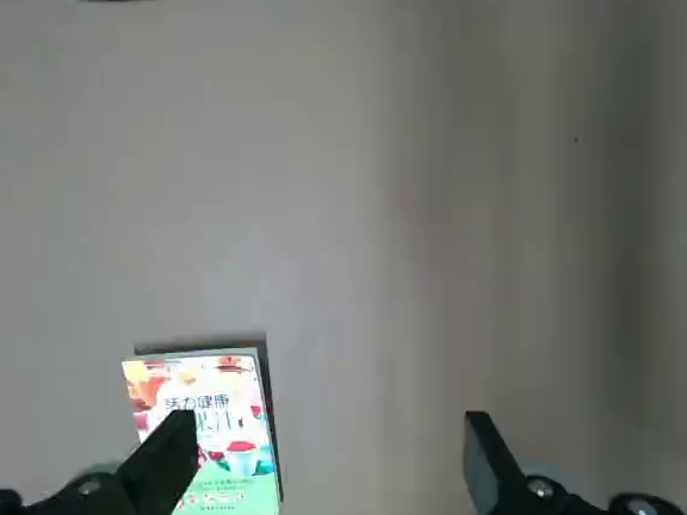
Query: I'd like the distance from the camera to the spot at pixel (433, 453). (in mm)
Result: Roughly 624 mm from the viewpoint.
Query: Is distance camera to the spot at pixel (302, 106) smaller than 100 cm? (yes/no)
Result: yes
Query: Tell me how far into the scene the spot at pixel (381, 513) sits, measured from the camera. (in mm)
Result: Roughly 639 mm.
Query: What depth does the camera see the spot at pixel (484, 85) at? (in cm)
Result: I'd estimate 55.8 cm.
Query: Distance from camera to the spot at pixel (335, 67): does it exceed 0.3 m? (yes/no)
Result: yes
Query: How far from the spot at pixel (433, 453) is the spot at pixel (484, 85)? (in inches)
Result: Estimated: 19.1 in.
